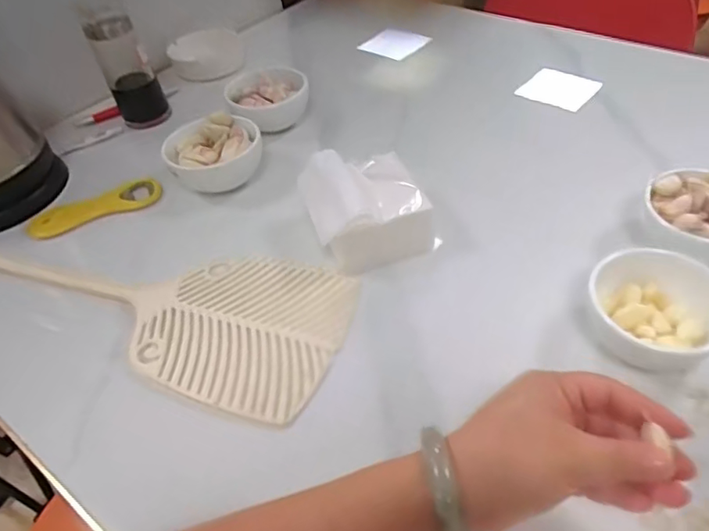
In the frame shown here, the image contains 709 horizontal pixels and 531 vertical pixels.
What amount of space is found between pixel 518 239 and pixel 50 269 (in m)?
0.535

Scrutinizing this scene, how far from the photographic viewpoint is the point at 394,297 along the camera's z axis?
44.2cm

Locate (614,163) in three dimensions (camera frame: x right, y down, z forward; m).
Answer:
(0.269, -0.106, 0.545)

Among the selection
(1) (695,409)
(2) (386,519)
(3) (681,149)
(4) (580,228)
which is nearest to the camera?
(2) (386,519)

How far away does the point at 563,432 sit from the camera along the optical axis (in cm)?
26.2

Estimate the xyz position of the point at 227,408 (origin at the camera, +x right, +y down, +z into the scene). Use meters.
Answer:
(-0.091, 0.102, 0.398)

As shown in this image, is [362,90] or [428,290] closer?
[428,290]

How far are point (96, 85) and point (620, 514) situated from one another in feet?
2.728

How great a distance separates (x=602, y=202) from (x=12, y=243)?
61.4cm

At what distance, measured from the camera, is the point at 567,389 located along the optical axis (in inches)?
10.77

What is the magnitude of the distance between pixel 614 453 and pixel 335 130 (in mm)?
480

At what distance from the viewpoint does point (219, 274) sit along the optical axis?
499mm

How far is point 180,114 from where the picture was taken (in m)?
0.737

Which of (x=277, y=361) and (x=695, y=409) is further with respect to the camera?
(x=277, y=361)

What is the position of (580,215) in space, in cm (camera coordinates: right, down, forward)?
(21.2, -4.7, 49.6)

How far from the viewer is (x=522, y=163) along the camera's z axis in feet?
1.901

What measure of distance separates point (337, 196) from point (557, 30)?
43.7cm

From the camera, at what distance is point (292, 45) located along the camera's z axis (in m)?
0.893

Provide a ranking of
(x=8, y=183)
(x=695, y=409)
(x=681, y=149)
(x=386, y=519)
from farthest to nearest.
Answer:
(x=8, y=183)
(x=681, y=149)
(x=695, y=409)
(x=386, y=519)

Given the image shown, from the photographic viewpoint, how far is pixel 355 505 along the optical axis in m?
0.268

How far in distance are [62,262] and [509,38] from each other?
62.0 centimetres

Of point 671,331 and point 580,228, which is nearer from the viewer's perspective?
point 671,331

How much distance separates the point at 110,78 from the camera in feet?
2.191
